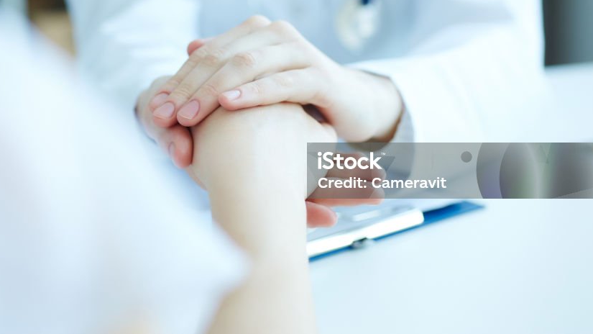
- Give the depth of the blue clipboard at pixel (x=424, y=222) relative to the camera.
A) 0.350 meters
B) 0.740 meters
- B
